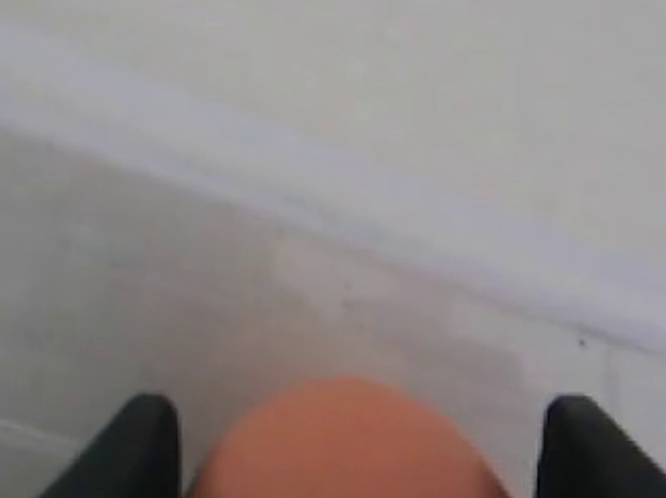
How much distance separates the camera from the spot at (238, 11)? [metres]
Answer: 0.133 m
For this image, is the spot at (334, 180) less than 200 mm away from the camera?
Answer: yes
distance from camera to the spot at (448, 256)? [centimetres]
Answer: 13.7 cm
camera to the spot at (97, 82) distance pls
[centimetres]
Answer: 13.3 cm
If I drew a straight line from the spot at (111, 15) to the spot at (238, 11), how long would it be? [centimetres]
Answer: 1.6 cm
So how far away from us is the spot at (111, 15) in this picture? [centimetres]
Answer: 13.2 cm
